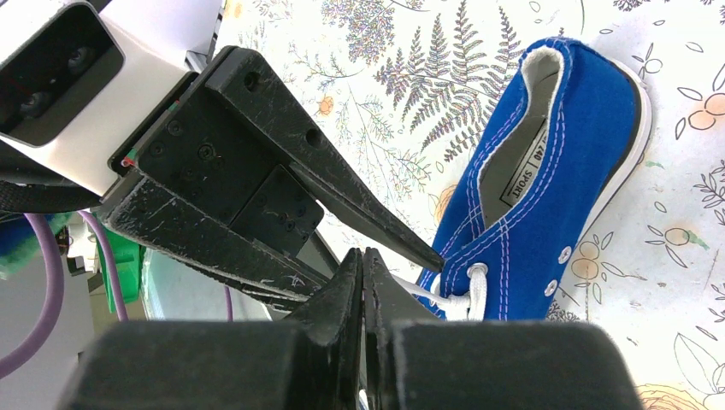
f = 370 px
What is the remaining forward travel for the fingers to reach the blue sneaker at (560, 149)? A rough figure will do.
3 cm
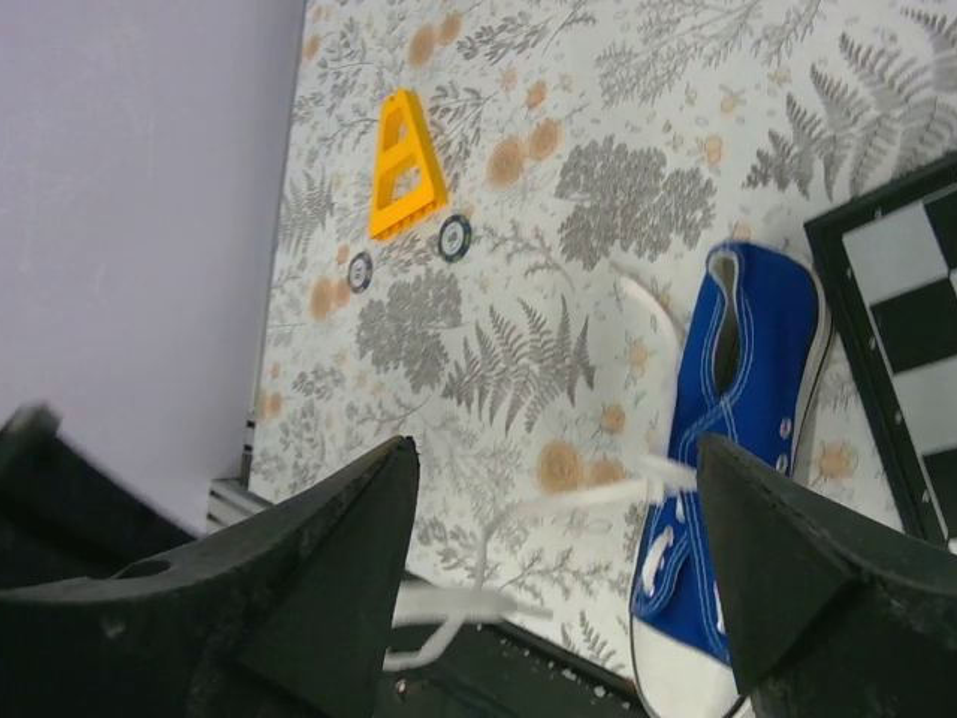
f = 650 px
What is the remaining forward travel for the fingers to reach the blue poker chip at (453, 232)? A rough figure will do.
34 cm
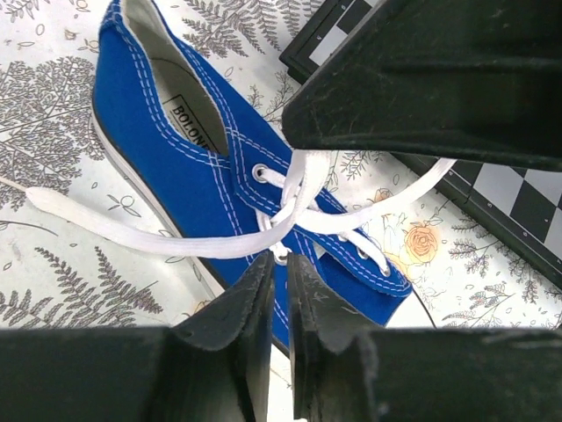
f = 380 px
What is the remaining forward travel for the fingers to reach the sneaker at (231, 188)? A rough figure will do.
4 cm
